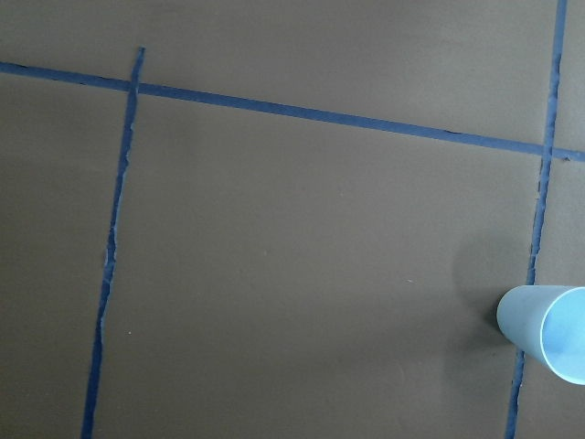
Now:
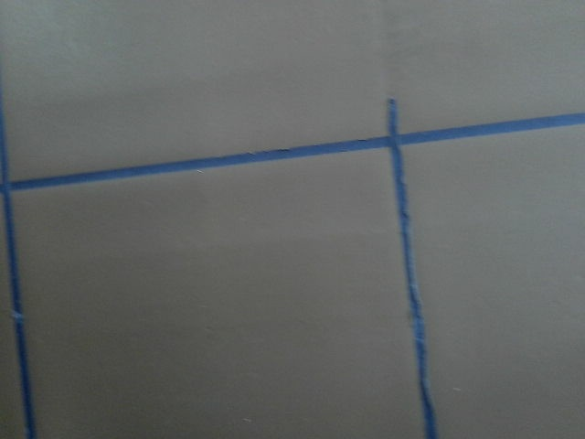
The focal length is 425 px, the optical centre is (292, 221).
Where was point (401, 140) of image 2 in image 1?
[140, 88]
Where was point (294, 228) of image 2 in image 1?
[13, 145]
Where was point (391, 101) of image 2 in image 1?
[142, 50]
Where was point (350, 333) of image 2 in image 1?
[42, 261]
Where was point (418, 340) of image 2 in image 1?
[106, 281]
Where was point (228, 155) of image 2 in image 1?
out of view
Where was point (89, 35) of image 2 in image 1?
out of view
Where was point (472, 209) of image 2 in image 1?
[187, 170]
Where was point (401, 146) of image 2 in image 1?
[138, 94]
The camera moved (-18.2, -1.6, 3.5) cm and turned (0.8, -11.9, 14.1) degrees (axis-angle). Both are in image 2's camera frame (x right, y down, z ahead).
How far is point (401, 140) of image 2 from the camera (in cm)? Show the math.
In image 1: (140, 88)
Lens distortion: small
With the camera's turn undone = (140, 88) rotated by (-0.8, 11.9, -14.1) degrees = (209, 130)
Shift in x = 209 − 401 = -192 px
Pixels from centre = 209 − 292 = -83 px
Depth = (focal length × move right − pixels from centre × move ahead) / shift = (425 × (-18.2) − (-83) × 3.5) / (-192) = (-7735 − (-290.5)) / (-192) = -7444.5 / (-192) = 38.8 cm
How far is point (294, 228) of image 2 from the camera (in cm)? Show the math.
In image 1: (13, 145)
Lens distortion: small
With the camera's turn undone = (13, 145) rotated by (-0.8, 11.9, -14.1) degrees = (117, 211)
Shift in x = 117 − 294 = -177 px
Pixels from centre = 117 − 292 = -175 px
Depth = (focal length × move right − pixels from centre × move ahead) / shift = (425 × (-18.2) − (-175) × 3.5) / (-177) = (-7735 − (-612.5)) / (-177) = -7122.5 / (-177) = 40.2 cm
